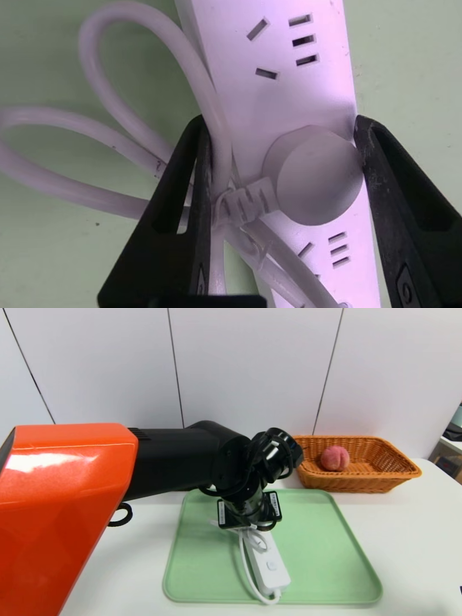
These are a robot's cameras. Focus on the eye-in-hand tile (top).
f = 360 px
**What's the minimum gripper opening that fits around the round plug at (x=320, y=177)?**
34 mm.

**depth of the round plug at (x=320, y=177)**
128 mm.

